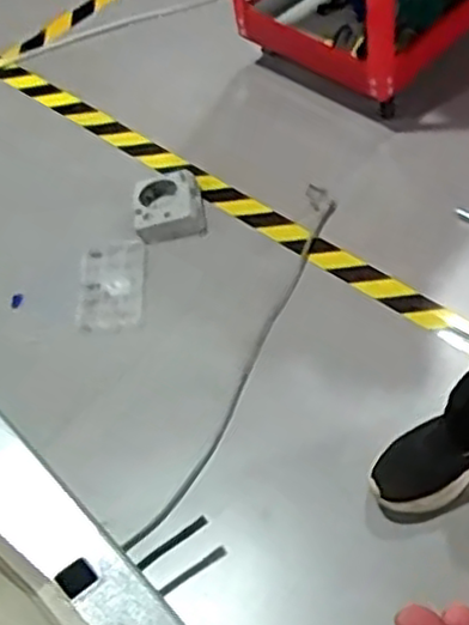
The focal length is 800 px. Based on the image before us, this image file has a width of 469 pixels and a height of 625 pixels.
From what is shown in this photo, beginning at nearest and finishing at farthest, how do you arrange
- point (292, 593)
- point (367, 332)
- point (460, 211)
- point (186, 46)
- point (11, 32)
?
point (292, 593) < point (367, 332) < point (460, 211) < point (186, 46) < point (11, 32)

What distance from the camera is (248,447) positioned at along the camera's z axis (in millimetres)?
1081

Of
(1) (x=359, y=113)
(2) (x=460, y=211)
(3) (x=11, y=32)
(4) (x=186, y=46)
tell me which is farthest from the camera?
(3) (x=11, y=32)

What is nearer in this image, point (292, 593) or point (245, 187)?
point (292, 593)

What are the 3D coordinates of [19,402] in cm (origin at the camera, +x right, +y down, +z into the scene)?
(-28.7, 12.6, 112.4)

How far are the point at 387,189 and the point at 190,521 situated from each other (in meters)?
0.661

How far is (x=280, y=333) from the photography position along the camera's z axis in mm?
1174

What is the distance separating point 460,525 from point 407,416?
172 mm

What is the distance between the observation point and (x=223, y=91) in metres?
1.583

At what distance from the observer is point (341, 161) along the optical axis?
4.526 feet

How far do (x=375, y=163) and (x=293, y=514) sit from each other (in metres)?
0.645

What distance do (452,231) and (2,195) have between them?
0.783 meters

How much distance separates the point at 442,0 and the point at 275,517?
1.002 meters

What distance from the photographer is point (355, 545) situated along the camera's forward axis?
0.972 meters

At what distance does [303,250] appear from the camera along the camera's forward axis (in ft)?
4.174

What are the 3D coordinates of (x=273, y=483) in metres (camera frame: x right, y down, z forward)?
(0.052, 0.227, 1.047)

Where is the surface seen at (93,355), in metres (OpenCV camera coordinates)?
(-0.201, 0.065, 1.201)

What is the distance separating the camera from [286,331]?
1.177 m

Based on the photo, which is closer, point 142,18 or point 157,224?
point 157,224

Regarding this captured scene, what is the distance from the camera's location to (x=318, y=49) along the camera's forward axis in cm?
152.2

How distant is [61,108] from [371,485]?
3.215 feet

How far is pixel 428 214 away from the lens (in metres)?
1.333

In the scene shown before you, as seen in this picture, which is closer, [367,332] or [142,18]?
[367,332]
